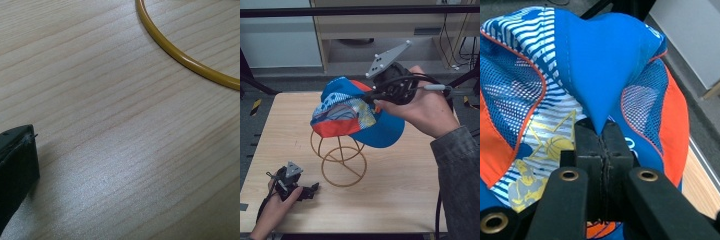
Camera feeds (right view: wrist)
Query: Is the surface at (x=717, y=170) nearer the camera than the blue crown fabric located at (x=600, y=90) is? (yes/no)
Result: no
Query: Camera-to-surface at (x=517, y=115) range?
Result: 13.1 cm
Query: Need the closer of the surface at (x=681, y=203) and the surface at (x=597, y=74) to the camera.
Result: the surface at (x=681, y=203)
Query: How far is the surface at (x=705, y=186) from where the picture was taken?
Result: 54.1 cm
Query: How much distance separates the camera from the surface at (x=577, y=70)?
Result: 11.4 cm
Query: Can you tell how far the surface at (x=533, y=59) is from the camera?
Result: 11.4 cm
